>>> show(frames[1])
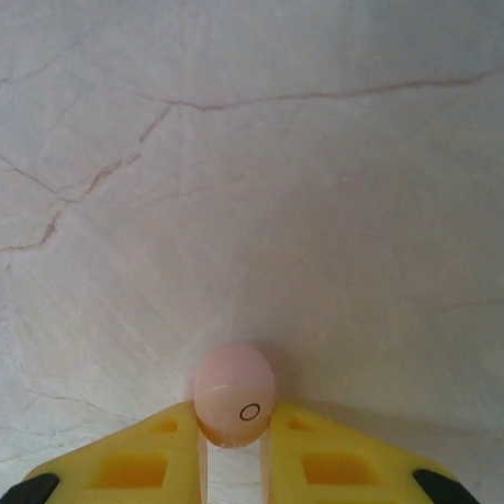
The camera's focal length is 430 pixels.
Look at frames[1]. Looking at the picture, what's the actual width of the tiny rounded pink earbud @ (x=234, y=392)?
approximately 1.6 cm

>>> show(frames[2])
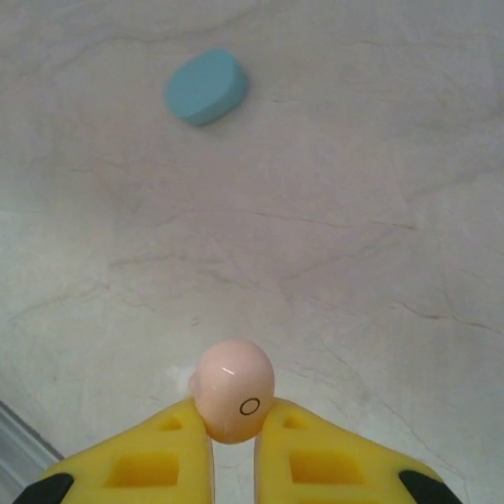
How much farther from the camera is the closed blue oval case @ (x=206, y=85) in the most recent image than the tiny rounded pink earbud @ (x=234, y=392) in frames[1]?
22.2 cm

